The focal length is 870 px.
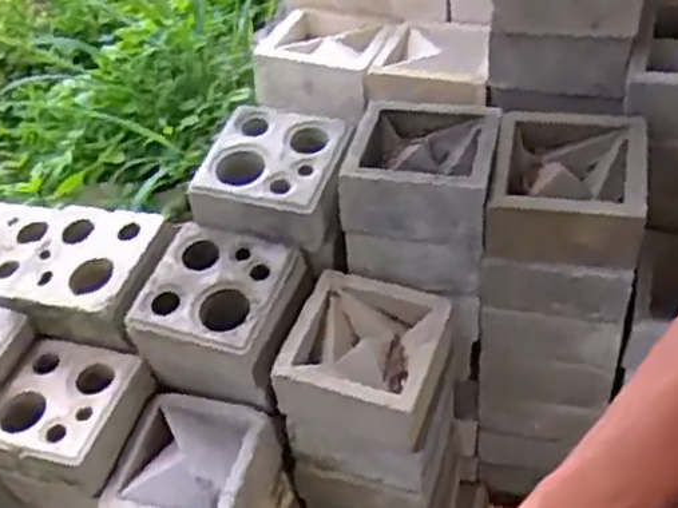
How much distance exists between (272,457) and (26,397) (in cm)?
37.5

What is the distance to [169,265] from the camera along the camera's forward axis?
1280mm

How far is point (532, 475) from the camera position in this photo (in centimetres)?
150.3

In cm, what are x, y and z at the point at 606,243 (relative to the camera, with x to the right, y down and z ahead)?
(36.1, -1.4, 118.6)

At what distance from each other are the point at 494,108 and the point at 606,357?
41.7cm

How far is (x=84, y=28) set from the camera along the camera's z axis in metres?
2.435

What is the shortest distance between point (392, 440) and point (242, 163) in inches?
19.18

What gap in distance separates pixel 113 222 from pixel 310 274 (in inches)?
12.91

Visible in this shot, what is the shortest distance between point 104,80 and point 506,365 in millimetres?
1422

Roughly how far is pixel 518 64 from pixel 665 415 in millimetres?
922

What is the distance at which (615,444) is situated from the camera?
513 mm

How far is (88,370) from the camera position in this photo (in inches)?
50.73

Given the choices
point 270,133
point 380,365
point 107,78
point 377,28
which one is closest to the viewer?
point 380,365

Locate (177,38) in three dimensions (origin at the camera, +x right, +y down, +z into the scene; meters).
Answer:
(-0.436, -0.582, 2.317)

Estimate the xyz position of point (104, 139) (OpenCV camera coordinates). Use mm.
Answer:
(-609, -298, 2230)

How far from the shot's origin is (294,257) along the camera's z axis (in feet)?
4.199

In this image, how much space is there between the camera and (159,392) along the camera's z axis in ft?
4.338

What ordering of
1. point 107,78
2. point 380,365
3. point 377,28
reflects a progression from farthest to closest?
point 107,78
point 377,28
point 380,365

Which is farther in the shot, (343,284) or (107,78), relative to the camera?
(107,78)

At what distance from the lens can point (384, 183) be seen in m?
1.206

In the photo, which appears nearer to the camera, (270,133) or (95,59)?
(270,133)

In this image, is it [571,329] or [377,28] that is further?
[377,28]

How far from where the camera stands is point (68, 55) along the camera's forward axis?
229.6 centimetres
